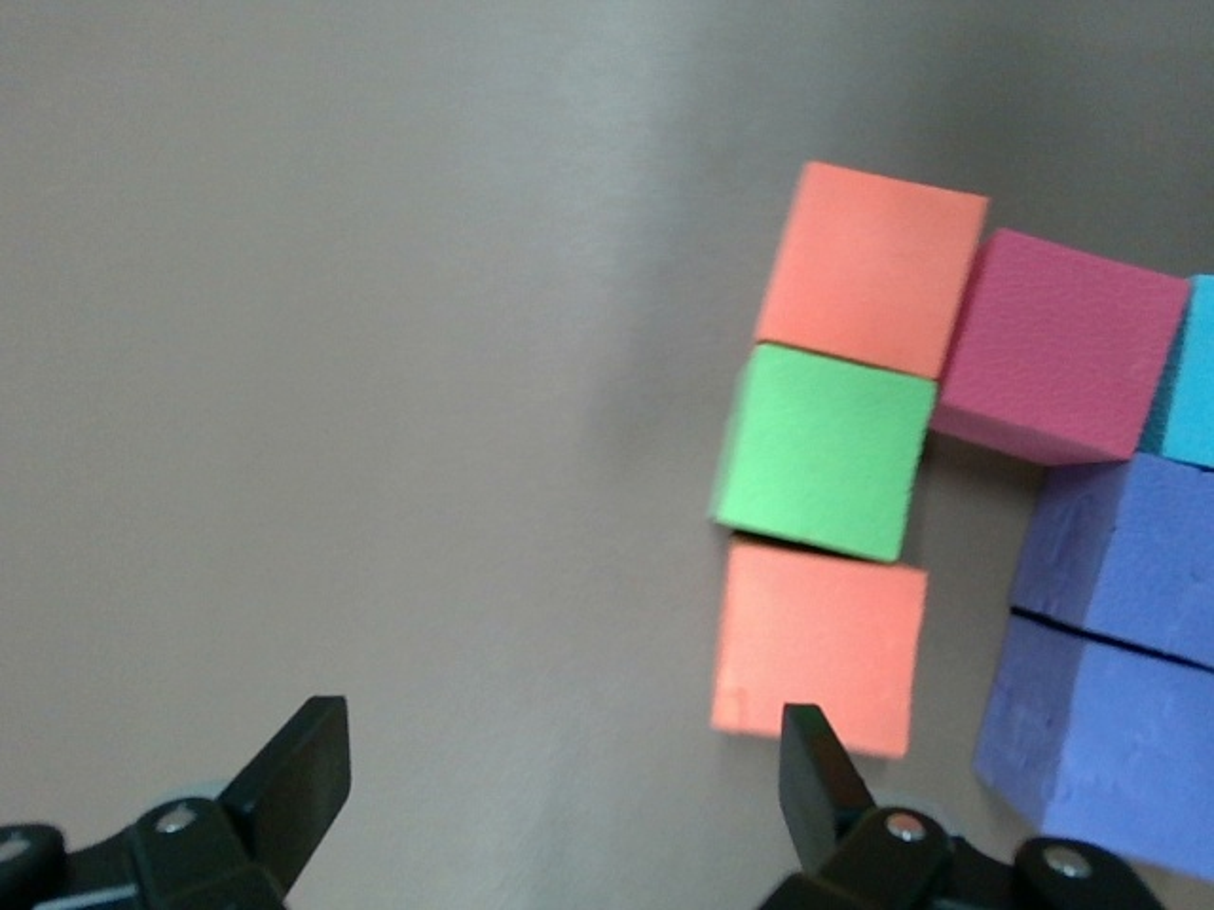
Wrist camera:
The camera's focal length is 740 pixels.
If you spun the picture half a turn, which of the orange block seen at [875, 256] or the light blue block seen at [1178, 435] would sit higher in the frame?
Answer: The light blue block.
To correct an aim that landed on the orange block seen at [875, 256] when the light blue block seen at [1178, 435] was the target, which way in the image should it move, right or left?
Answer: Right.
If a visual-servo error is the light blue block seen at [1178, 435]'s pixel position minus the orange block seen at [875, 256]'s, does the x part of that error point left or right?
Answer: Right.
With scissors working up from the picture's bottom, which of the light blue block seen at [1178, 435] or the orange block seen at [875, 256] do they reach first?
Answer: The light blue block.
